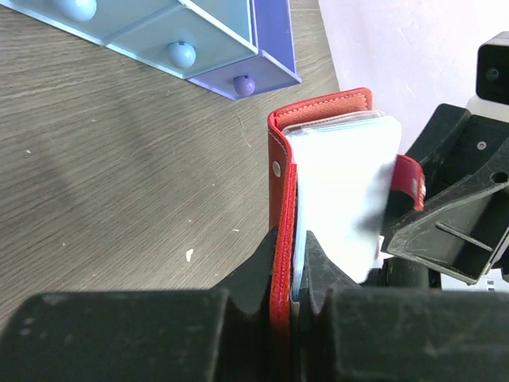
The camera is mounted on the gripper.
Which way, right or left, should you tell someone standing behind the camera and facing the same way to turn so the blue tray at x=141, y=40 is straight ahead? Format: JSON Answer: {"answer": "left"}
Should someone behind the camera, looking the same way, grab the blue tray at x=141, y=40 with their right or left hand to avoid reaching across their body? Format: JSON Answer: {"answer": "left"}
